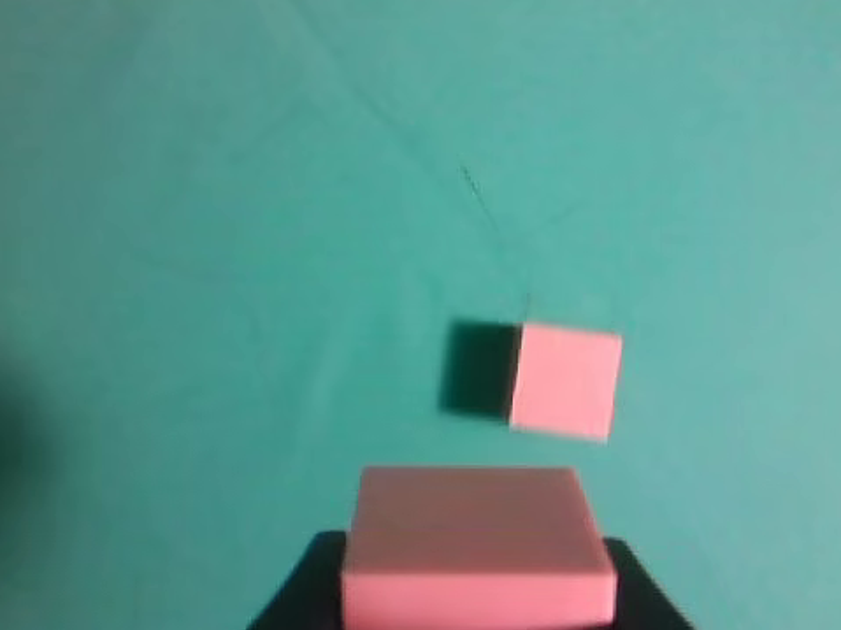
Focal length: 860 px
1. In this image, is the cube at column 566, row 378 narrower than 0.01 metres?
No
